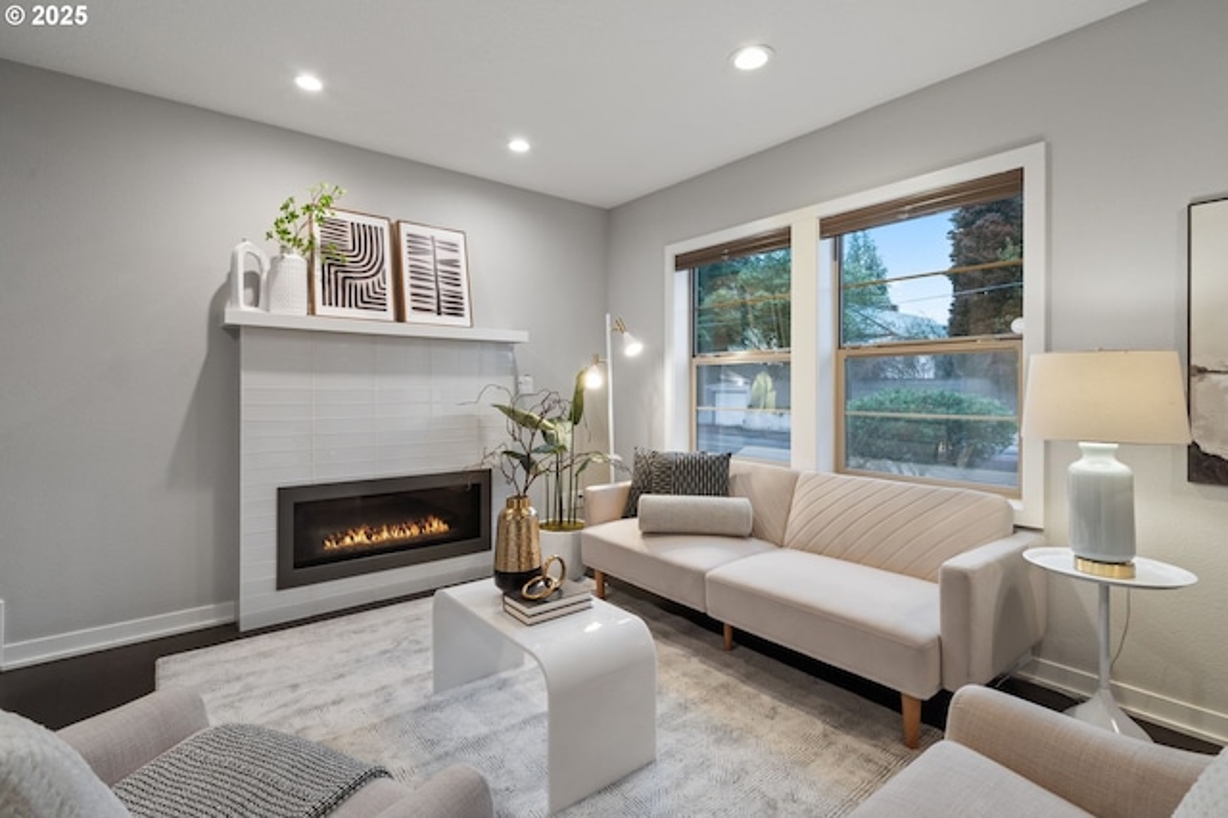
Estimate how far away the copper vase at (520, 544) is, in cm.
209.8
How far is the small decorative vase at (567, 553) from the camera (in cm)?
357.2
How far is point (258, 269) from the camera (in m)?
3.068
